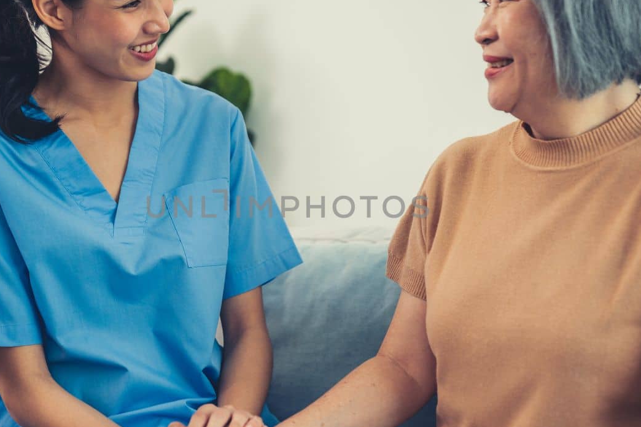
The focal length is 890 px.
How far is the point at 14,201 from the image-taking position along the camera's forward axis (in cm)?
113

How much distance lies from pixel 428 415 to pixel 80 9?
0.74 metres

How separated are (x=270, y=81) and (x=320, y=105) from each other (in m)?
0.19

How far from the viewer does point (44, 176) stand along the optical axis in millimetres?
1164

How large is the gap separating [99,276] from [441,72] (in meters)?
1.48

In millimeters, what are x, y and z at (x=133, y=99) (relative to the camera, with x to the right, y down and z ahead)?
(-270, -165, 1280)

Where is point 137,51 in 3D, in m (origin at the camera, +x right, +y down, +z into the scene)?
(-0.24, -0.22, 1.18)

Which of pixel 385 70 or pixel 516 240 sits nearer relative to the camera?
pixel 516 240

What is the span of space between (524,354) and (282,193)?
5.79 ft

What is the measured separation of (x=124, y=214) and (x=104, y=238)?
0.05 metres

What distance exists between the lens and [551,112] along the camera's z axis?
104 cm

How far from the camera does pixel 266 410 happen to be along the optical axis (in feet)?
4.21

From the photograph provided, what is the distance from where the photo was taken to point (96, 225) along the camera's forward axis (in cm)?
116

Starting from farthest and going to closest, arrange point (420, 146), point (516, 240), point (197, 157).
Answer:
point (420, 146) → point (197, 157) → point (516, 240)

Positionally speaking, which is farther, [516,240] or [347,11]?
[347,11]

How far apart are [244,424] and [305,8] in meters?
1.77

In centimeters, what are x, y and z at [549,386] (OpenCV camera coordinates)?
(24, 18, 96)

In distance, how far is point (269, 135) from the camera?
2.71 m

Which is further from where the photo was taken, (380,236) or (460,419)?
(380,236)

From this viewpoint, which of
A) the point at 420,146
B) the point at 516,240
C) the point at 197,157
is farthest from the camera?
the point at 420,146

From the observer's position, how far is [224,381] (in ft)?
4.09

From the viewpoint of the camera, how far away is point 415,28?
2.44m

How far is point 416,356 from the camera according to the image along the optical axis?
117 centimetres
